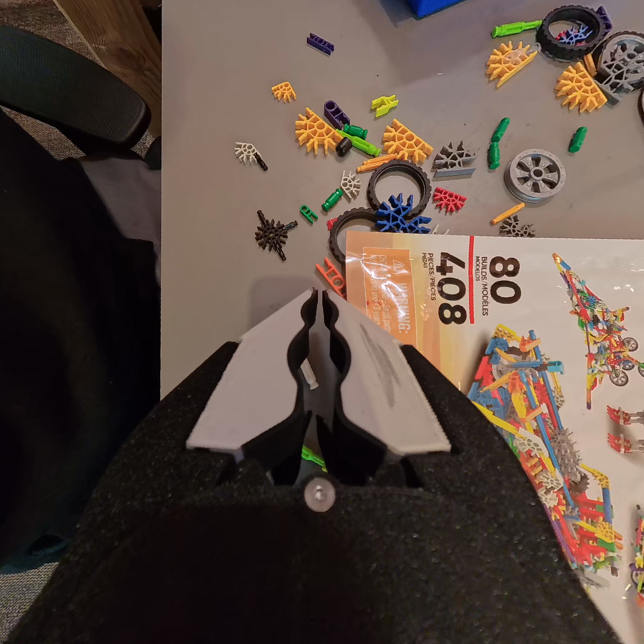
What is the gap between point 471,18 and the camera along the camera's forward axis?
0.718 feet

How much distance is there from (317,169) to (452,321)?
0.15 meters

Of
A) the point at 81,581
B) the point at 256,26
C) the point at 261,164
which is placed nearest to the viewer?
the point at 81,581

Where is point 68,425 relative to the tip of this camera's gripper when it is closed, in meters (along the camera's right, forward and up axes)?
(-0.179, 0.037, -0.088)

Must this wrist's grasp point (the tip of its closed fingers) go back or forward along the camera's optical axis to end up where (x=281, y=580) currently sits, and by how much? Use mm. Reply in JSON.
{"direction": "back", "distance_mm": 111}

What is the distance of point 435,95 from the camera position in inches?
8.24

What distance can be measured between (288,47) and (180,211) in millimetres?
161

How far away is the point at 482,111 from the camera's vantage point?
206 millimetres

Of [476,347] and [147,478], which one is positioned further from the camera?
[476,347]

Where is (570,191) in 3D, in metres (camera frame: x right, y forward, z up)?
(0.179, 0.195, 0.094)

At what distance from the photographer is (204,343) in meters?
0.18

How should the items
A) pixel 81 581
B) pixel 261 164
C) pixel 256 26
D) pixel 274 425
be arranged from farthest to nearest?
pixel 256 26, pixel 261 164, pixel 274 425, pixel 81 581

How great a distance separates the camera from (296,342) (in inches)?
3.83

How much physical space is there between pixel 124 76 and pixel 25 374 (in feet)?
2.46

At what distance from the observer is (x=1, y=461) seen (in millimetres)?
158

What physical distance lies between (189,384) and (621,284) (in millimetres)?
260

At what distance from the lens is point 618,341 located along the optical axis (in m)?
0.17

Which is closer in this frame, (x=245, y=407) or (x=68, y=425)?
(x=245, y=407)

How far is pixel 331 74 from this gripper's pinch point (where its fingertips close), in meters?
0.19

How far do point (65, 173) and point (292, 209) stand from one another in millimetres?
249

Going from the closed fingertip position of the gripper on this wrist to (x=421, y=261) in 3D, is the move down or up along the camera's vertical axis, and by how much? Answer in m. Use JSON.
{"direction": "up", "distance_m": 0.025}

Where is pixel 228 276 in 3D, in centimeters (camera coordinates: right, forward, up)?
(-6.6, 19.1, 3.2)

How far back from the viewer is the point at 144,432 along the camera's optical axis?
2.65 inches

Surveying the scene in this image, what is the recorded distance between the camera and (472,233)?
0.631ft

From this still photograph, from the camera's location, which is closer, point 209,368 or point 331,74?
point 209,368

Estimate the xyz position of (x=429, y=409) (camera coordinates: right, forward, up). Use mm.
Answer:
(29, 73, -24)

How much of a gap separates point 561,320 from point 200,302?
0.24 m
